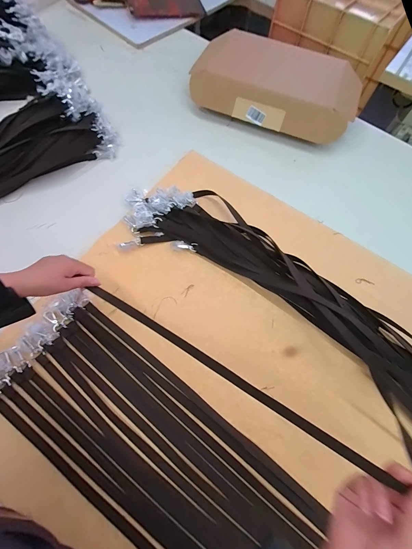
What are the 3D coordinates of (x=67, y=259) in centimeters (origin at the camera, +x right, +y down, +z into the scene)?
(-23.0, -2.4, 44.2)

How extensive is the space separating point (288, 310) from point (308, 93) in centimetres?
69.5

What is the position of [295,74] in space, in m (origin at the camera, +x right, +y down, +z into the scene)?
(0.268, -0.602, 0.799)

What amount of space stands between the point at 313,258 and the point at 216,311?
0.278 m

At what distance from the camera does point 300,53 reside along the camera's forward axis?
77.9 cm

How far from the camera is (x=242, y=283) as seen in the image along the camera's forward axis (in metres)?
0.580

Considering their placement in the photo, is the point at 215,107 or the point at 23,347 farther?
the point at 215,107

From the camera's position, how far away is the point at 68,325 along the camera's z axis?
1.727 feet

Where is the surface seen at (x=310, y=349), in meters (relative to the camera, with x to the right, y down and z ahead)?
(0.208, 0.151, 0.532)

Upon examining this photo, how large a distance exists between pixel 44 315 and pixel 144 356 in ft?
0.707

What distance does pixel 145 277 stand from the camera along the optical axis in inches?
22.63

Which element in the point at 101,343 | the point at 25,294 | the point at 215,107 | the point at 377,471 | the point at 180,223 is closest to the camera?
the point at 377,471

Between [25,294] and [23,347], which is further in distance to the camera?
[23,347]

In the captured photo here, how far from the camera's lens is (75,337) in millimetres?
522

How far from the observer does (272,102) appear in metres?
0.697

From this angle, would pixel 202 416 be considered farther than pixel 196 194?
No

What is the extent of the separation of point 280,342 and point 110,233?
438mm

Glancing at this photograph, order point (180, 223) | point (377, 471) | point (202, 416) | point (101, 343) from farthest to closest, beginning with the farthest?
point (180, 223), point (101, 343), point (202, 416), point (377, 471)

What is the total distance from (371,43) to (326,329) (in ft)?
3.501

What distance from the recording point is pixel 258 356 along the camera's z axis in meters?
0.524

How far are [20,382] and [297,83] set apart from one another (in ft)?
3.412

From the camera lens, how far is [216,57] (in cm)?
79.0

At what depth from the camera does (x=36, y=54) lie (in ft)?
2.455
